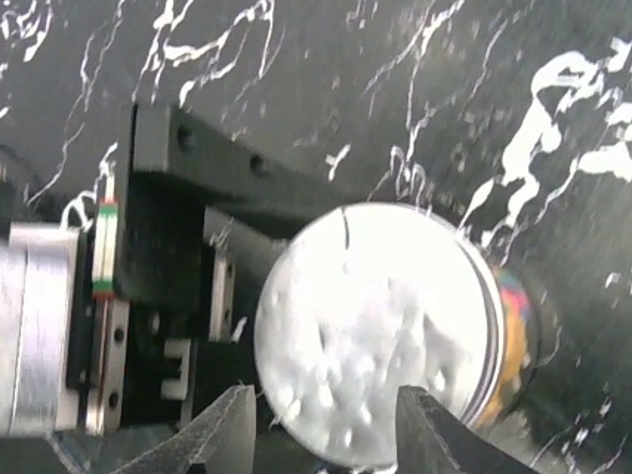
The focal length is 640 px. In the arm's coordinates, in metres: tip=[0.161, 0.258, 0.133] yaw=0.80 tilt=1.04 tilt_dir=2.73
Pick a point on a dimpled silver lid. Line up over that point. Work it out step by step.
Dimpled silver lid: pixel (372, 320)
Where the gripper would land: (482, 379)
Error right in the picture ~ -0.012 m
Error up in the picture ~ 0.020 m
Picture right, in the arm's axes = (cos(yaw), sin(yaw)) = (cos(0.80), sin(0.80)) = (0.697, 0.717)
Picture up, in the arm's axes = (-sin(yaw), cos(yaw)) = (-0.717, 0.697)
Move = error right * picture right + error up * picture up = -0.012 * (0.697, 0.717) + 0.020 * (-0.717, 0.697) = (-0.023, 0.005) m
New position = tip + move = (0.161, 0.258) + (-0.023, 0.005) = (0.138, 0.263) m
Distance to move = sqrt((-0.023)**2 + 0.005**2) = 0.024 m
Lined up already (within 0.02 m)? 0.024 >= 0.02, so no
